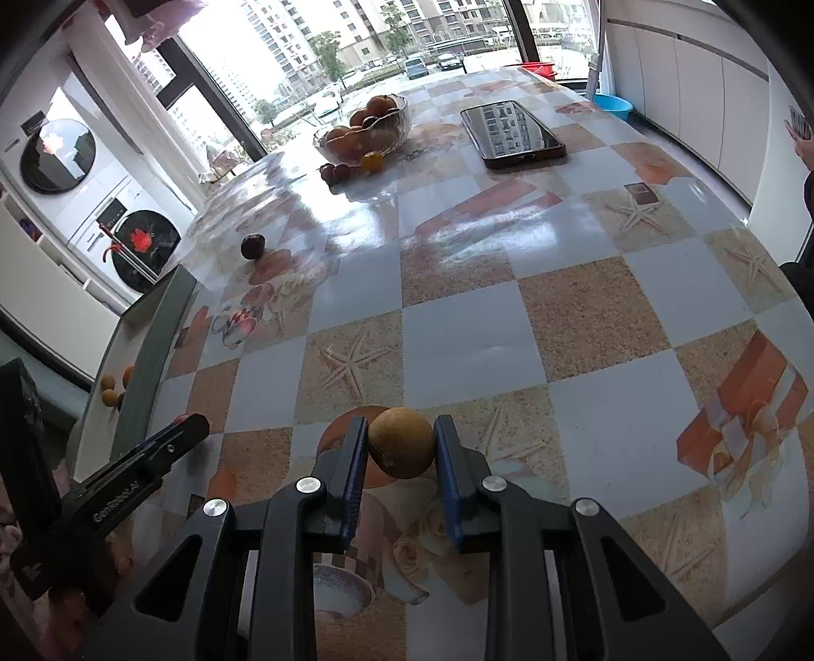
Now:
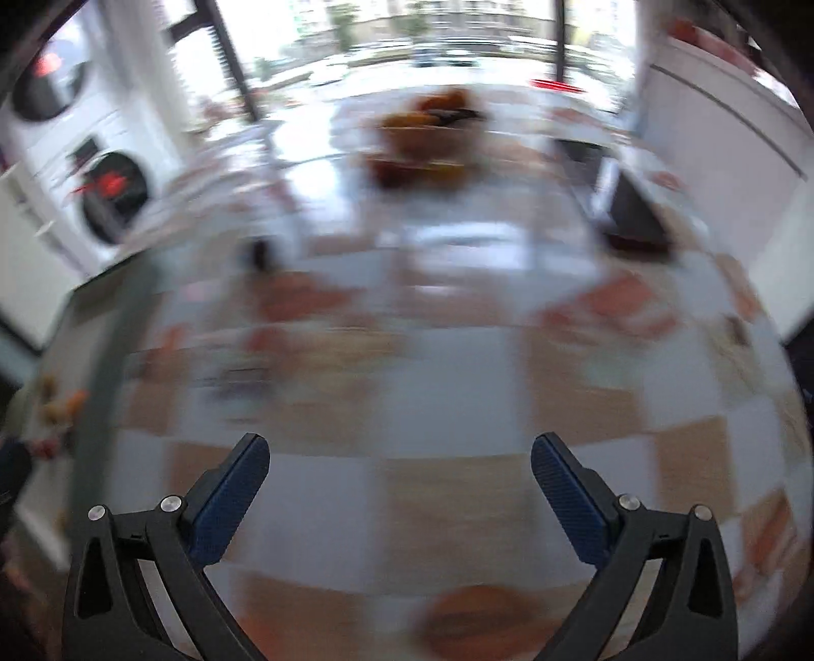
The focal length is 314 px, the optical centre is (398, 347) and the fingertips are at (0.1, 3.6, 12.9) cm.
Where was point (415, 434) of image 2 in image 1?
[328, 316]
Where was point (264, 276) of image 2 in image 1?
[255, 261]
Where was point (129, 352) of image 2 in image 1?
[169, 335]
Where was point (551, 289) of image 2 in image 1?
[440, 209]
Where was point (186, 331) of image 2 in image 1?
[207, 309]
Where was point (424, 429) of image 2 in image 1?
[334, 311]
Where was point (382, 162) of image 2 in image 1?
[335, 167]
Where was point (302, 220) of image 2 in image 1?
[283, 221]
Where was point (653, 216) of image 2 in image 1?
[545, 134]
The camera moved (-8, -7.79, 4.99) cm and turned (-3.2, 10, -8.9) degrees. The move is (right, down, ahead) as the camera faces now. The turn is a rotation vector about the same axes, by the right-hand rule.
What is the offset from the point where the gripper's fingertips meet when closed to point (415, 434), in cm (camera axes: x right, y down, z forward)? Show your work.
Match in image 1: (328, 316)
Lens distortion: small
With the camera's turn undone = (328, 316) rotated by (3.2, -10, 8.9) degrees = (274, 280)
Parallax in y = 280 − 434 = -154 px
Pixels from centre = 280 − 347 = -67 px
Depth = (focal length × move down − pixels from centre × move ahead) ÷ parallax = (314 × (-7.79) − (-67) × 4.99) ÷ (-154) = (-2446.06 − (-334.33)) ÷ (-154) = -2111.73 ÷ (-154) = 13.7 cm
Right of the camera = (x − centre x) × depth ÷ focal length = (415 − 398) × 13.7 ÷ 314 = 0.7 cm
Down from the camera = (y − centre y) × depth ÷ focal length = (434 − 347) × 13.7 ÷ 314 = 3.8 cm
From the fingertips = (right, down, depth) − fingertips = (0.7, 3.8, 13.7) − (0.1, 3.6, 12.9) = (0.6, 0.2, 0.8) cm
If I closed now, would that point be between the fingertips? maybe
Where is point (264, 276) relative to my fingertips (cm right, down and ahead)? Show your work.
Match in image 1: (255, 261)
Lens distortion: too large to triangulate
Depth by eye ≈ 20.2 cm
Right of the camera ≈ -9.4 cm
Down from the camera ≈ -5.0 cm
From the fingertips = (right, down, depth) − fingertips = (-9.4, -5.0, 20.2) − (0.1, 3.6, 12.9) = (-9.5, -8.6, 7.3) cm
If I closed now, would that point be between the fingertips? no
